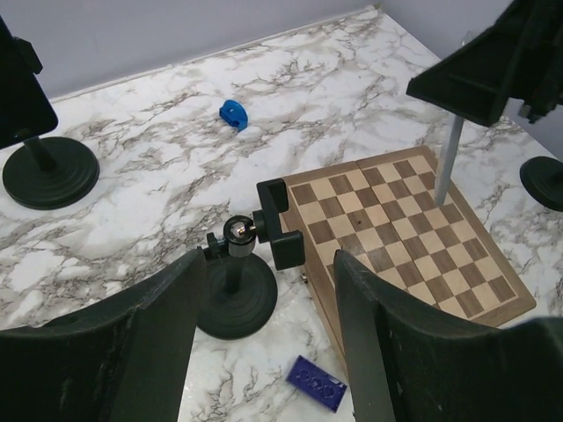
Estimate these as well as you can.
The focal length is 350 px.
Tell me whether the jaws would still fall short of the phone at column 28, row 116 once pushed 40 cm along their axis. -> No
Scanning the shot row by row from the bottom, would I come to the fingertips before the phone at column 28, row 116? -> Yes
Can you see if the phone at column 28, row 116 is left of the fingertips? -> Yes
